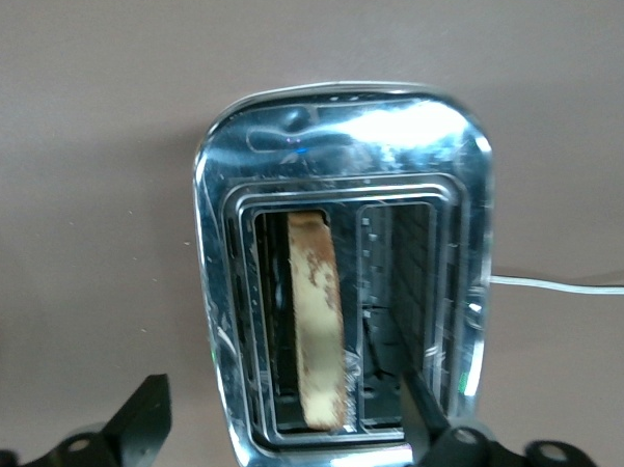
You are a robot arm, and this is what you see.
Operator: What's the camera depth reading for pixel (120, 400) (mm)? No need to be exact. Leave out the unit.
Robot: 444
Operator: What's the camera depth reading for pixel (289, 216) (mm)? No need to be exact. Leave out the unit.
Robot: 203
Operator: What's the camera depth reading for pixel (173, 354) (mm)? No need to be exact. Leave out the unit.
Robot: 427
